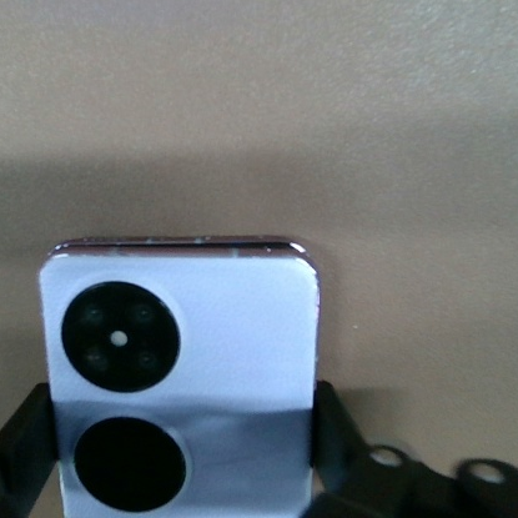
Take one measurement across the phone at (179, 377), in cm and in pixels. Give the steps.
True size ≈ 6.9 cm
Edges: (49, 378), (315, 376)
Apparent size = √((315 − 49)² + (378 − 376)²) = 266 px
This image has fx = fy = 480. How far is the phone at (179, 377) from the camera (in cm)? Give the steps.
Depth = focal length × true size / apparent size = 480 × 6.9 / 266 = 12.5 cm
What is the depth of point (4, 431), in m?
0.123
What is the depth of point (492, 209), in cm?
12.5
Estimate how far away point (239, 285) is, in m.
0.118
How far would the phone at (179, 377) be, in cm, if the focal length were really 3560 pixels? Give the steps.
Depth = focal length × true size / apparent size = 3560 × 6.9 / 266 = 92.3 cm
